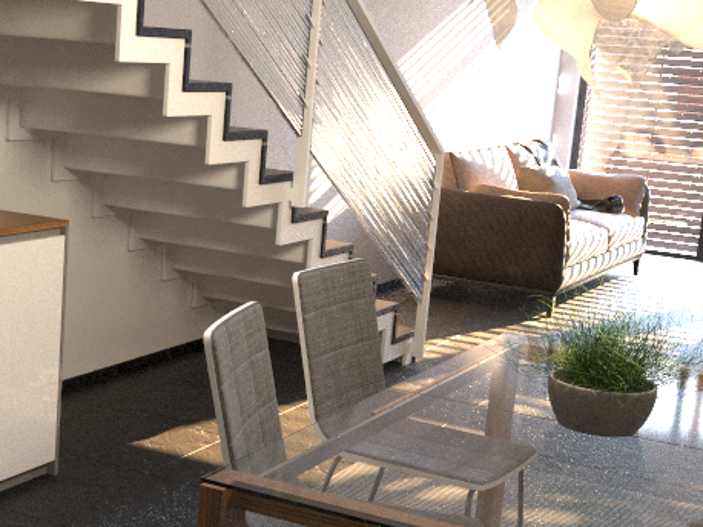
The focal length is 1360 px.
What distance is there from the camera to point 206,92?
4.61 m

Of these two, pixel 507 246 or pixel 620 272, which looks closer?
pixel 507 246

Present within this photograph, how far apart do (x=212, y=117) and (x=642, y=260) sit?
702 centimetres

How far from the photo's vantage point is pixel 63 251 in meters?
4.46

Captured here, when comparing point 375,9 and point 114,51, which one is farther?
point 375,9

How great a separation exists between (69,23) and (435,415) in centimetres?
191

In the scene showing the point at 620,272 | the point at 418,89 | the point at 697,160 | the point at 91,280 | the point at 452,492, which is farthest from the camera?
the point at 697,160

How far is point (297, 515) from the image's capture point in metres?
2.48

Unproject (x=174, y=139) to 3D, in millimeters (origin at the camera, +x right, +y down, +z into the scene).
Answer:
(-628, -440, 4802)

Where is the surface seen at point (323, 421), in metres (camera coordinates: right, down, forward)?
(-0.06, 0.34, 2.96)

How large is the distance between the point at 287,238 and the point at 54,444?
130 cm

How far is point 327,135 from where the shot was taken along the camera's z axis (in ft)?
17.7

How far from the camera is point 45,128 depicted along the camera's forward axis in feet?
16.5

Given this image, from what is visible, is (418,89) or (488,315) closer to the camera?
(488,315)

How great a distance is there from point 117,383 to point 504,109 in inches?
207

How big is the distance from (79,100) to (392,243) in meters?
1.79

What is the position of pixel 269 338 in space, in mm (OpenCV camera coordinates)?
(-426, 391, 7046)

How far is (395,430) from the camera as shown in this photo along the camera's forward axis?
116 inches

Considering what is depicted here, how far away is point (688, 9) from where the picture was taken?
284 cm

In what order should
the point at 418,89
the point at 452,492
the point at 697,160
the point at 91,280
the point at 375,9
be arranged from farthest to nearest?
the point at 697,160 > the point at 418,89 > the point at 375,9 > the point at 91,280 > the point at 452,492

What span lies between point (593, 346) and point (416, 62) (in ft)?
18.8

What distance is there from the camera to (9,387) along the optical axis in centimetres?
428

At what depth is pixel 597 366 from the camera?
308 cm
